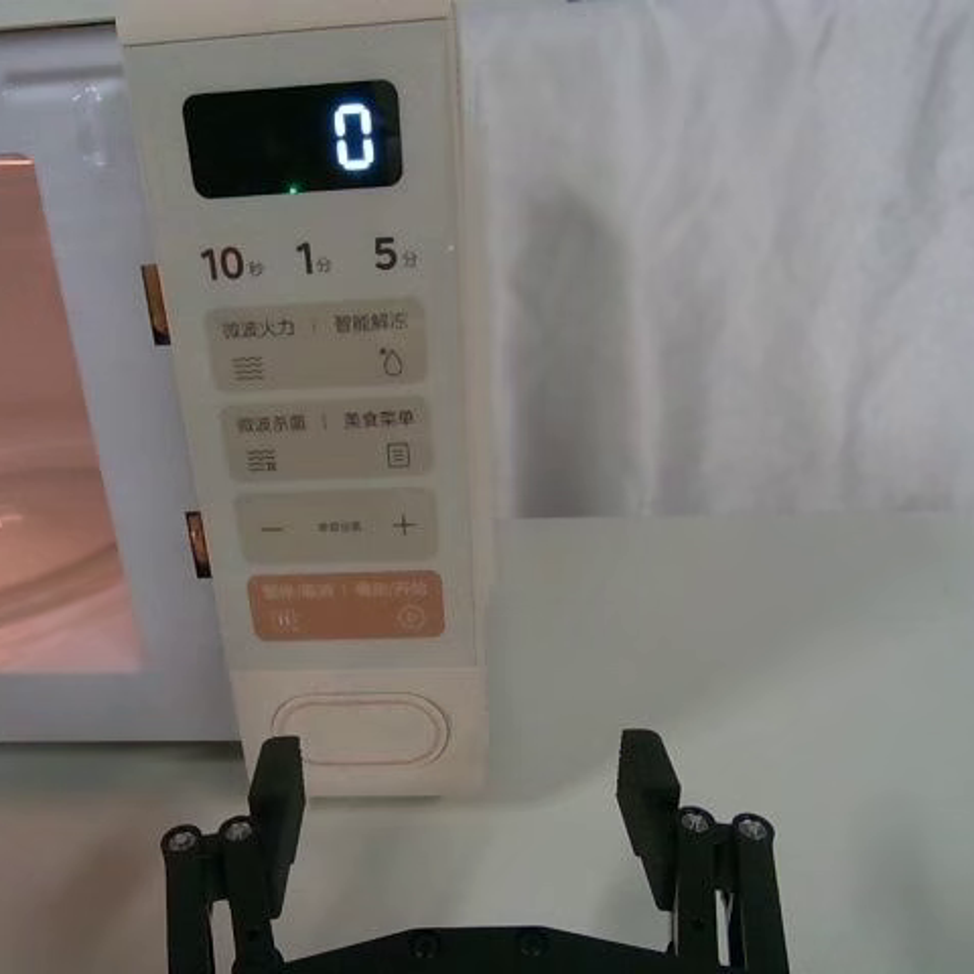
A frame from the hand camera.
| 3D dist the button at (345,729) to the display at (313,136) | 18 centimetres |
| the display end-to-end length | 5 centimetres |
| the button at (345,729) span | 6 centimetres |
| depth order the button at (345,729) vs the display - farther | the button |
